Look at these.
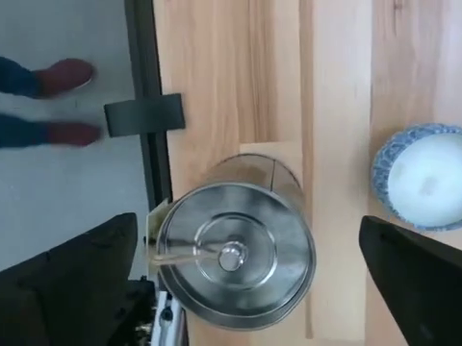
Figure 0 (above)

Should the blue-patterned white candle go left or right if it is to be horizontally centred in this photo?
left
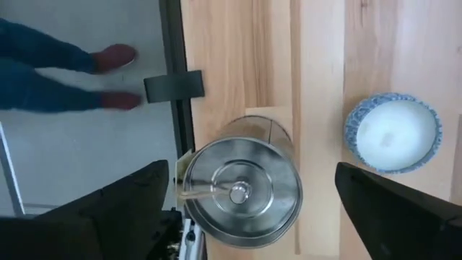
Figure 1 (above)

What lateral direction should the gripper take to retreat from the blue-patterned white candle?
left
